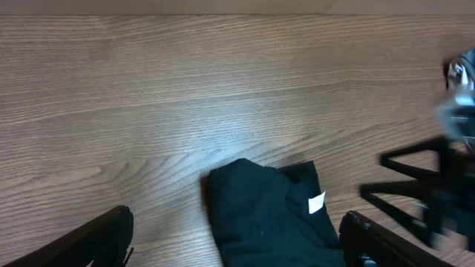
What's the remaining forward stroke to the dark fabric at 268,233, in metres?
around 0.167 m
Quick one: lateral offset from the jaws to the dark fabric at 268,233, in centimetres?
4.2 cm to the right
